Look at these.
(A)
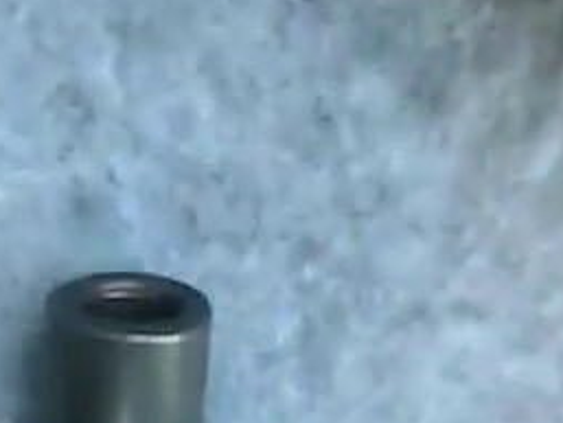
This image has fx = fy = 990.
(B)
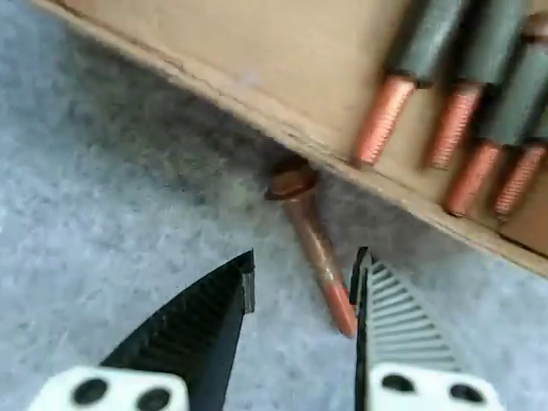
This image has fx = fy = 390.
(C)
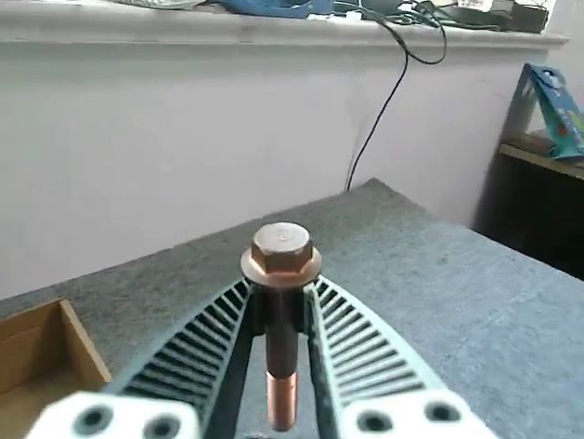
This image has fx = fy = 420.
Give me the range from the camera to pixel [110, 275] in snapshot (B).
0.136m

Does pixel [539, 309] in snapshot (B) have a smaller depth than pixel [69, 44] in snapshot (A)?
Nope

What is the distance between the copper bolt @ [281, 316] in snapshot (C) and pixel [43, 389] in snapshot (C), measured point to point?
0.306m

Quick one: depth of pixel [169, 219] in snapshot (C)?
0.479m

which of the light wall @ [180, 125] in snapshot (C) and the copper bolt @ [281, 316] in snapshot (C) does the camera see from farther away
The light wall

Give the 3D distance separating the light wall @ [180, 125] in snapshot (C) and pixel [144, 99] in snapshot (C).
0.047m

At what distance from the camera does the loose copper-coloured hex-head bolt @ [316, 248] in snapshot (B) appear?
0.142m

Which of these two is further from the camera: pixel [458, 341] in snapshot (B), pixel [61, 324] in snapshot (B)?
Pixel [458, 341] in snapshot (B)

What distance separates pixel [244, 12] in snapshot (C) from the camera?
0.408m

